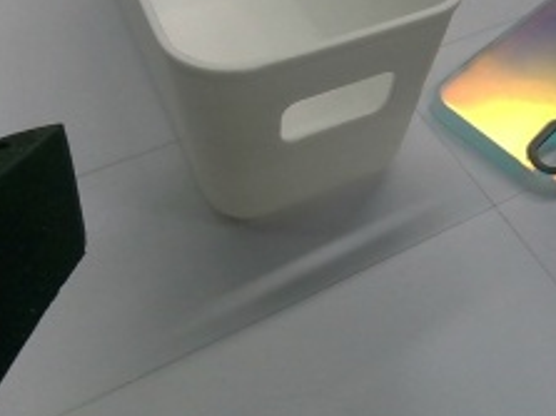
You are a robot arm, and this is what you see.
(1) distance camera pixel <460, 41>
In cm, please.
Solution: Around 28.1 centimetres.
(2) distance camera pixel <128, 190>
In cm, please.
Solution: Around 23.5 centimetres.
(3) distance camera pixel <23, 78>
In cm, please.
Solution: Around 27.0 centimetres.
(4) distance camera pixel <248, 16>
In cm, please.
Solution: Around 28.9 centimetres.
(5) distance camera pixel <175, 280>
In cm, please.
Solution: Around 21.4 centimetres.
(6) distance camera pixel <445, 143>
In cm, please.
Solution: Around 24.7 centimetres.
